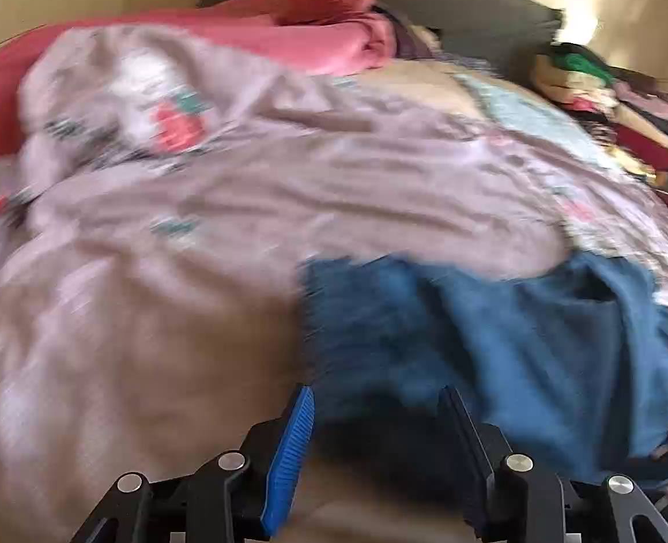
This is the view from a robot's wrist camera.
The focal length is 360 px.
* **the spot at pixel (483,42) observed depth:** 62 inches
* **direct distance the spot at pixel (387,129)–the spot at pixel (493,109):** 23 inches
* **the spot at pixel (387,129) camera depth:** 18 inches
